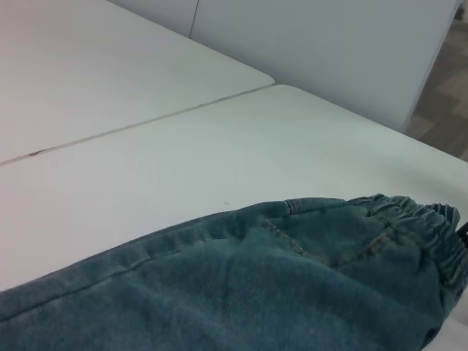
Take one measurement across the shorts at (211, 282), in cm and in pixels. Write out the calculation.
Real size ~ 30.1 cm
Edge pixels: (29, 282), (467, 282)
Apparent size = 467 - 29 = 438 px
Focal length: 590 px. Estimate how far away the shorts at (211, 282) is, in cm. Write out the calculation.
Distance = focal length * real size / apparent size = 590 * 30.1 / 438 = 40.5 cm
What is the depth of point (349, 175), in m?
0.644
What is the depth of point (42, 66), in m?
0.682
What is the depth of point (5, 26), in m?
0.768
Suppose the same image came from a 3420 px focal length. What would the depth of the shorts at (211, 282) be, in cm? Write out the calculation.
Distance = focal length * real size / apparent size = 3420 * 30.1 / 438 = 235.0 cm
